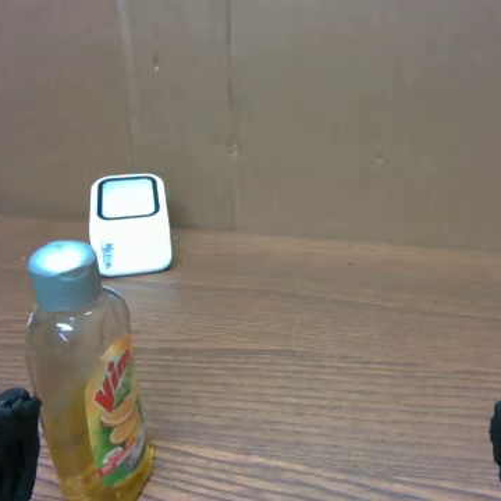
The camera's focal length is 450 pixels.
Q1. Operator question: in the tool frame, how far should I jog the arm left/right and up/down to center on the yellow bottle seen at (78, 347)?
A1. Left 99 millimeters, down 66 millimeters.

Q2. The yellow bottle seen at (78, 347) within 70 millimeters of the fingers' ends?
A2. No.

